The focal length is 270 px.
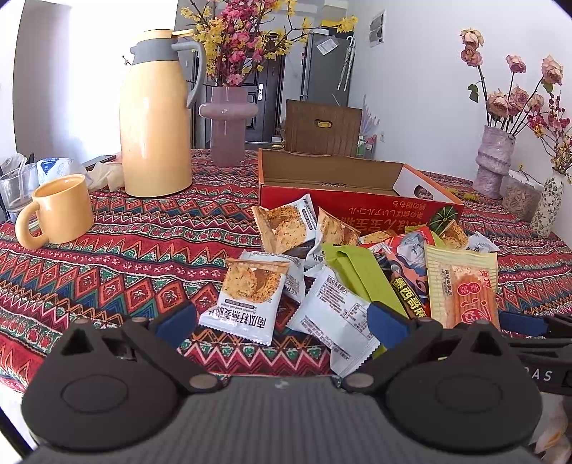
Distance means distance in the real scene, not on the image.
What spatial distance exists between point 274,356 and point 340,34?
136.73 inches

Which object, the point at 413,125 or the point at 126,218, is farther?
the point at 413,125

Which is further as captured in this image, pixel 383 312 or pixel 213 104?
pixel 213 104

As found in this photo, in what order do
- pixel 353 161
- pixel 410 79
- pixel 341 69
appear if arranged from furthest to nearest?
1. pixel 341 69
2. pixel 410 79
3. pixel 353 161

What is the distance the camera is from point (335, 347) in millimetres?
178

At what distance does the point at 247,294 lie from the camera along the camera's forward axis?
223mm

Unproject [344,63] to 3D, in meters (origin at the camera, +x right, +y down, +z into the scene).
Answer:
(0.732, -2.074, 2.619)

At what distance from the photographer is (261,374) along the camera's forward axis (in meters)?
0.176

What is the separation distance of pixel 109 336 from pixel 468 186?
101.8cm

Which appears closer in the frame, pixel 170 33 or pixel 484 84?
pixel 170 33

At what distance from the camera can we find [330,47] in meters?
2.521

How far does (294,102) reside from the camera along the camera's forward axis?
1250mm

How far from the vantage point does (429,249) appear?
0.250m

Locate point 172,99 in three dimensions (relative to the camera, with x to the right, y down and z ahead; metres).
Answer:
(-0.186, -0.233, 0.380)

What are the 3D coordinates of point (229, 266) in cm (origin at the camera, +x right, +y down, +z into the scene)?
(-4.8, 2.6, 24.2)

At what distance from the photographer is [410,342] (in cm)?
7.6

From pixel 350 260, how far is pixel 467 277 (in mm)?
128

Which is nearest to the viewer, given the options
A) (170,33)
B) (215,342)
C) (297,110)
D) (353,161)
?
(215,342)

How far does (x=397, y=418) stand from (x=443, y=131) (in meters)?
1.512

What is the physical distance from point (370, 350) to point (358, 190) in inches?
17.05

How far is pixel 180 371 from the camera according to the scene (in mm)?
61

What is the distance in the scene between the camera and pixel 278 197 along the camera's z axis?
1.074 feet

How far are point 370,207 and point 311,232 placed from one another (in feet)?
0.331
